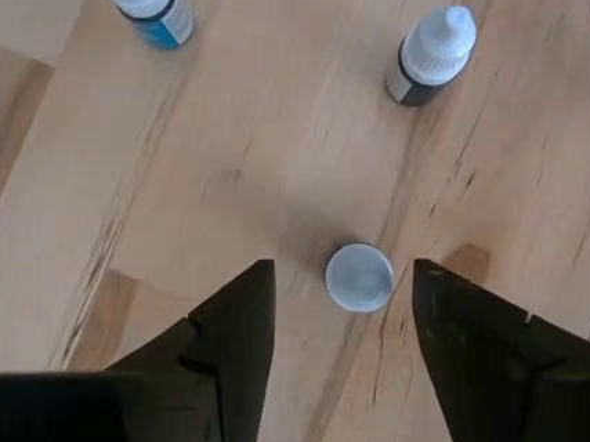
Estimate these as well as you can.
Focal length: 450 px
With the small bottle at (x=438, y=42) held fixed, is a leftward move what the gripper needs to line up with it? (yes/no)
no
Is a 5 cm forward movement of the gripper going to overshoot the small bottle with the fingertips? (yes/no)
yes
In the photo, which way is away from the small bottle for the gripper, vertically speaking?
down
